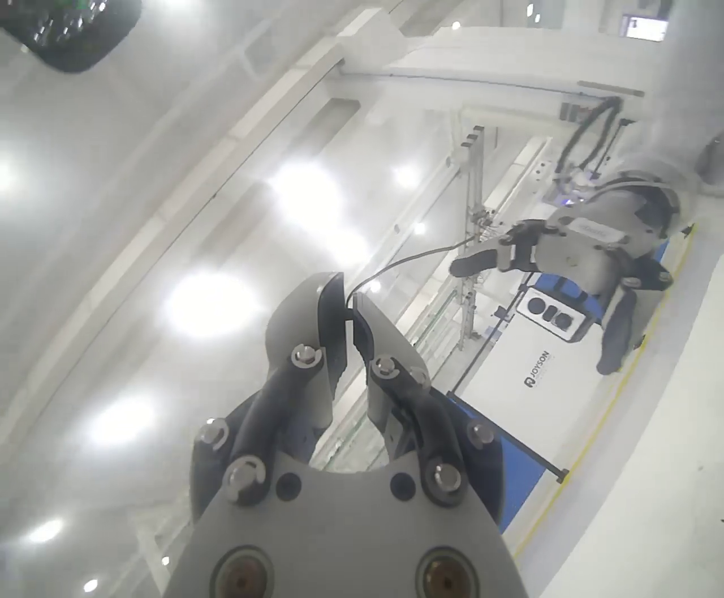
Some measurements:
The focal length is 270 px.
In this picture, how far from the camera is pixel 251,140? (in m) Digits only.
Answer:
5.37
In this picture, how far from the camera is pixel 234,163? (in m) Digits only.
Answer:
5.38
In this picture, how far from the camera is pixel 73,513? (in m) Digits only.
Answer:
4.46
